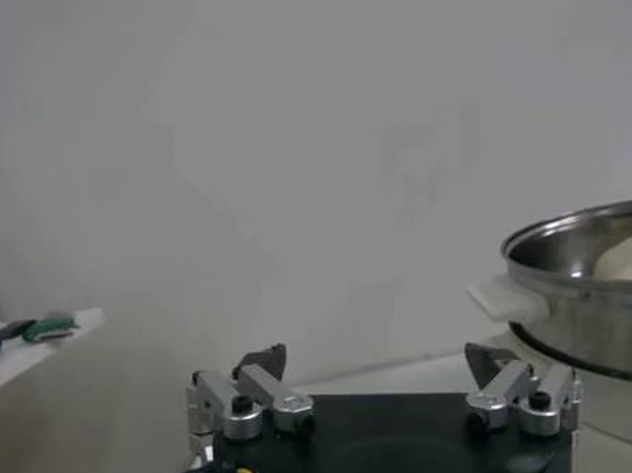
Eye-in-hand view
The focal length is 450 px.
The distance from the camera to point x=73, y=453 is 772 millimeters.
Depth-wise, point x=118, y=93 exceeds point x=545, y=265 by 184 millimeters.
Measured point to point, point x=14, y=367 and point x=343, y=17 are 573 millimeters apart.
